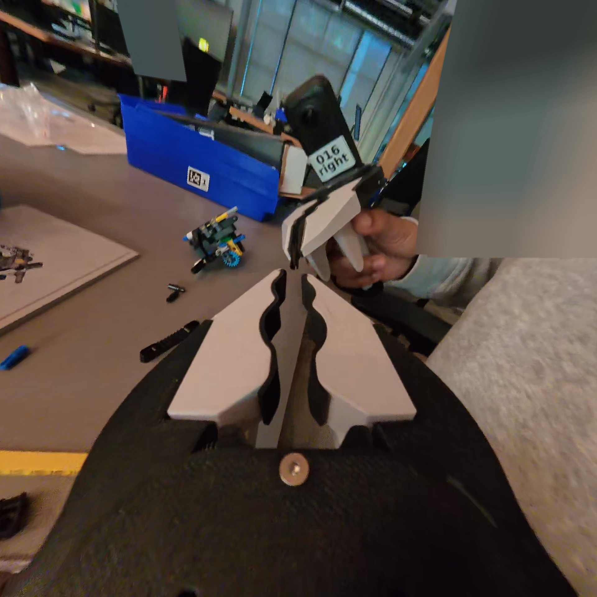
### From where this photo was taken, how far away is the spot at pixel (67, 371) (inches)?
6.6 in

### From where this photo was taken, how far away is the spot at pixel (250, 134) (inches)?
18.1 in

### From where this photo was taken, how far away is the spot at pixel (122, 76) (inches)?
78.5 in

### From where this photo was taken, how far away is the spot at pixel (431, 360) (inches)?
10.2 in

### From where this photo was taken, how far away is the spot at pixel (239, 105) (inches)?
168.2 in

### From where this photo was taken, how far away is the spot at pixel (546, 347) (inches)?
5.6 in

